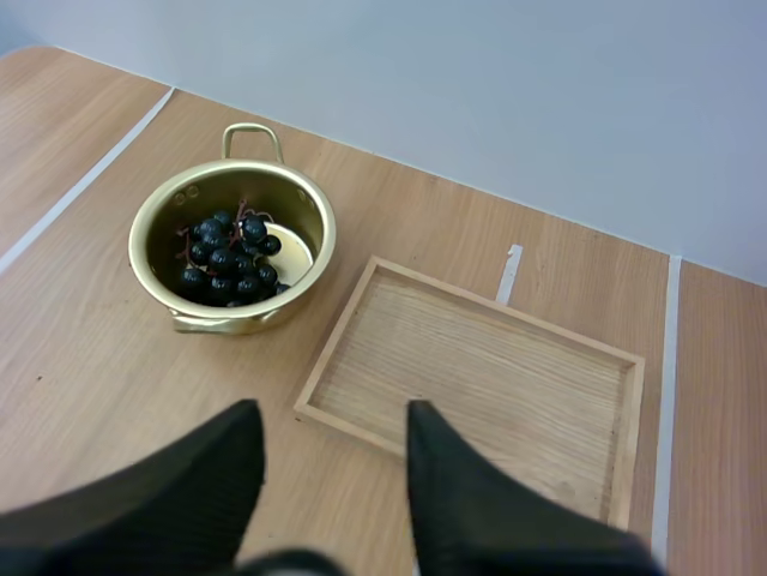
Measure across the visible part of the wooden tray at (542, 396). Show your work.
Real span ≈ 26.3 cm
Edge pixels: (330, 335), (636, 449)
Span in pixels = sqrt((636 - 330)^2 + (449 - 335)^2) = 327 px
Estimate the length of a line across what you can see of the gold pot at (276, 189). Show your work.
Real span ≈ 16.5 cm
Edge pixels: (163, 303), (308, 178)
Span in pixels = sqrt((308 - 163)^2 + (303 - 178)^2) = 191 px
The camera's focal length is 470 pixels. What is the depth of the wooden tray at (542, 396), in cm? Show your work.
Distance from the camera = focal length * real span / span in pixels = 470 * 26.3 / 327 = 37.8 cm
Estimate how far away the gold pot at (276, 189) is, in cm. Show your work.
Distance from the camera = focal length * real span / span in pixels = 470 * 16.5 / 191 = 40.6 cm
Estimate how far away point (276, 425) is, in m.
0.377
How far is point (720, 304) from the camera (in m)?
0.471
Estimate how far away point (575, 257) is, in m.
0.488
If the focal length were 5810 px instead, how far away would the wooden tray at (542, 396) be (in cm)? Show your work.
Distance from the camera = focal length * real span / span in pixels = 5810 * 26.3 / 327 = 467.3 cm
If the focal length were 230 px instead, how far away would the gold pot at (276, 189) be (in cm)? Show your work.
Distance from the camera = focal length * real span / span in pixels = 230 * 16.5 / 191 = 19.9 cm
